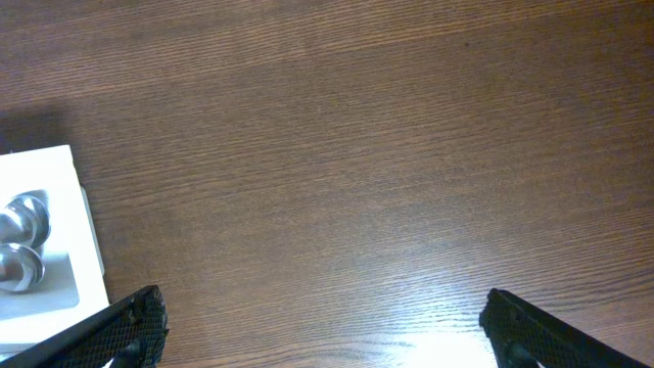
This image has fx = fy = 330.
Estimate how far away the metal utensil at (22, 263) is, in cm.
25.7
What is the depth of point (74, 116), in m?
0.281
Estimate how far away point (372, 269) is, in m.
0.298
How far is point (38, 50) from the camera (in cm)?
27.7
